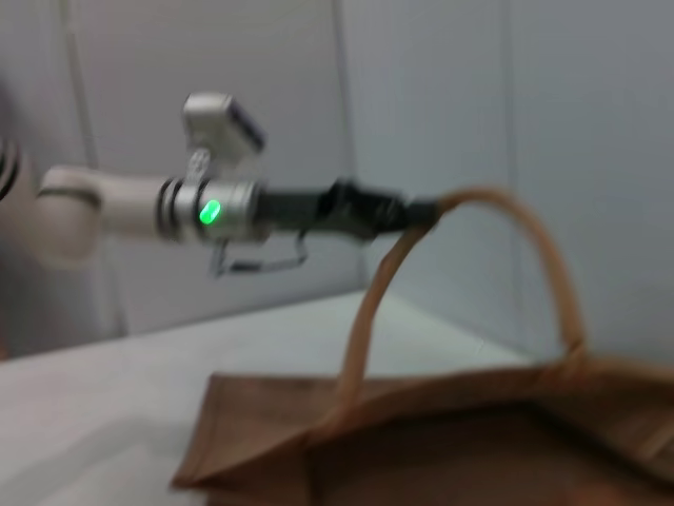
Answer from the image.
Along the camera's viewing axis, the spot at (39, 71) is 811 mm out.
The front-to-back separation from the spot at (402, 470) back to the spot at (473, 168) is 268 mm.
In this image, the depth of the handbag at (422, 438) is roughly 498 mm.
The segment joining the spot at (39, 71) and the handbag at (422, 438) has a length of 660 mm.
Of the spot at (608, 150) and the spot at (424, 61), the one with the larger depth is the spot at (424, 61).
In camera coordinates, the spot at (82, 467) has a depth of 509 mm.
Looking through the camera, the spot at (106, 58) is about 838 mm away.
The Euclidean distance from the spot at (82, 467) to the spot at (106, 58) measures 546 mm.
